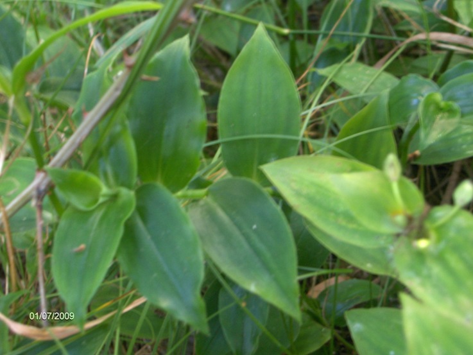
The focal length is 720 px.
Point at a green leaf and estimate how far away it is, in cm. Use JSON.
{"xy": [258, 109], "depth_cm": 22.5}
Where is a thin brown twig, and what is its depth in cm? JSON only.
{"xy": [41, 250], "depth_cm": 19.9}
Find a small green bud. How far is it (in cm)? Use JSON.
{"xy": [392, 167], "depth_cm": 16.6}
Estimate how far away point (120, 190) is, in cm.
20.0
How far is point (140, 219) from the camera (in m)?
0.199
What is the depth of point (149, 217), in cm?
19.9
